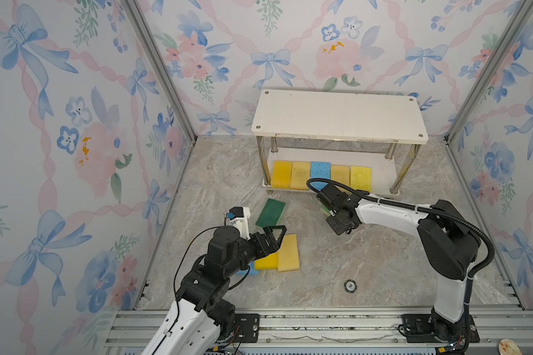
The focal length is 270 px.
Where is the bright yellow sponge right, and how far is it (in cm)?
(280, 174), 98.1 cm
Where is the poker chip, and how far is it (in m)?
(349, 286), 0.830 m
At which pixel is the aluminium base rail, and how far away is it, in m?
(334, 337), 0.744 m
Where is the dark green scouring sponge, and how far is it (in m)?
(272, 209), 0.980 m
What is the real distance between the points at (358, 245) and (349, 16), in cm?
75.8
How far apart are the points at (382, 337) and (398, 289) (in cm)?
14.3
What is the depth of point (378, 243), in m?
0.919
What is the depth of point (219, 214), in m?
0.987
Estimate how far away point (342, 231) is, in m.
0.843
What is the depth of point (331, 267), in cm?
86.7
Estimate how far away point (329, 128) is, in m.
0.771
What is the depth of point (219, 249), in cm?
56.1
